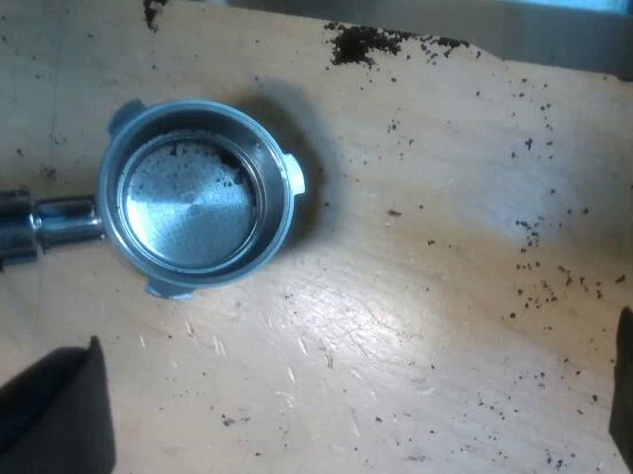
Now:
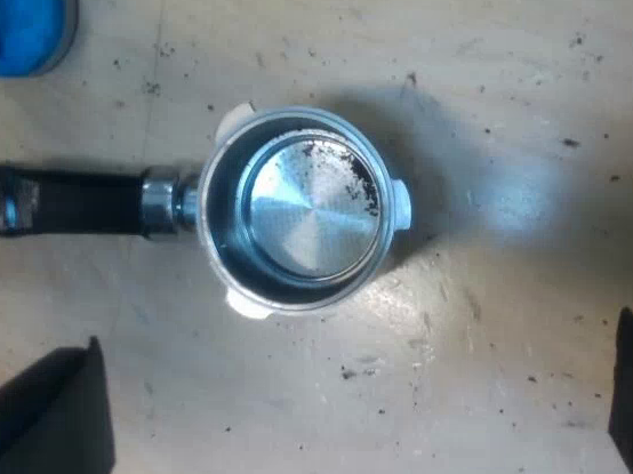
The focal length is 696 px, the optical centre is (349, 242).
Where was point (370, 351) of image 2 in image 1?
[245, 398]
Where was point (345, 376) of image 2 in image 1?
[226, 423]
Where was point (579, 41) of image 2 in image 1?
[394, 127]
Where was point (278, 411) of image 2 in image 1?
[171, 457]
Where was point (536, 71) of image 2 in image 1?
[362, 152]
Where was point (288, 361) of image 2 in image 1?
[177, 412]
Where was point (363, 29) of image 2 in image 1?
hidden
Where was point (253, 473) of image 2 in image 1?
out of view
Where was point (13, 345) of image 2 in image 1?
out of view
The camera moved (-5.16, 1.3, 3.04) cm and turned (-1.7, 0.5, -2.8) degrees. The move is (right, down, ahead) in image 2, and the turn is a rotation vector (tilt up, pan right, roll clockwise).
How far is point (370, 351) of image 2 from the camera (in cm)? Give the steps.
Match in image 1: (245, 398)
Lens distortion: small
With the camera's turn undone = (245, 398) rotated by (1.7, -0.5, 2.8) degrees = (232, 371)
Disparity in x = 232 - 370 = -138 px
Pixels from centre = 232 - 349 = -117 px
Depth = (focal length * move right - pixels from centre * move ahead) / disparity = (696 * (-5.16) - (-117) * 3.04) / (-138) = (-3591.36 - (-355.68)) / (-138) = -3235.68 / (-138) = 23.4 cm
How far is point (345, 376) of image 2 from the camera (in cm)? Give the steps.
Match in image 1: (226, 423)
Lens distortion: small
With the camera's turn undone = (226, 423) rotated by (1.7, -0.5, 2.8) degrees = (212, 395)
Disparity in x = 212 - 345 = -133 px
Pixels from centre = 212 - 349 = -137 px
Depth = (focal length * move right - pixels from centre * move ahead) / disparity = (696 * (-5.16) - (-137) * 3.04) / (-133) = (-3591.36 - (-416.48)) / (-133) = -3174.88 / (-133) = 23.9 cm
